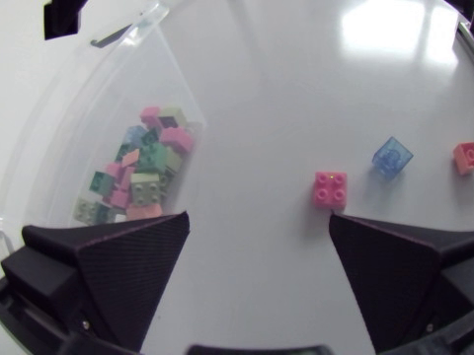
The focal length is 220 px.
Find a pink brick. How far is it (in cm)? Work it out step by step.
Position in the image: (330, 185)
Opposite edges: (314, 189), (346, 189)
Apparent size = 346 - 314 = 32 px
Actual size ~ 3.0 cm
Depth = focal length * actual size / apparent size = 220 * 3.0 / 32 = 20.6 cm
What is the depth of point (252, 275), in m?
0.201
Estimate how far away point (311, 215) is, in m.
0.214
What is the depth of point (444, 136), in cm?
20.5
